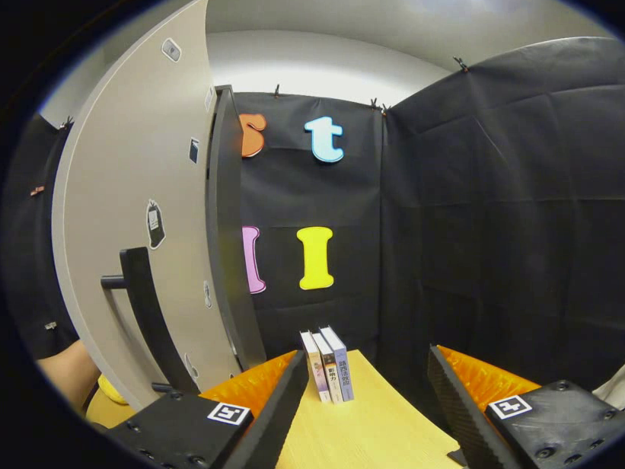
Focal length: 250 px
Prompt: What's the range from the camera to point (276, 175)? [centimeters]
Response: 110.0 cm.

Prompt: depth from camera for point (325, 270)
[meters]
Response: 1.172 m.

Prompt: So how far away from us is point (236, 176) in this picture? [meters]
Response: 0.653 m.

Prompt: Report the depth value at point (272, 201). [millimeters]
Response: 1097 mm.

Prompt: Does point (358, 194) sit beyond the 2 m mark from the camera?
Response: No.

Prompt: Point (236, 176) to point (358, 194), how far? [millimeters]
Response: 734 mm.

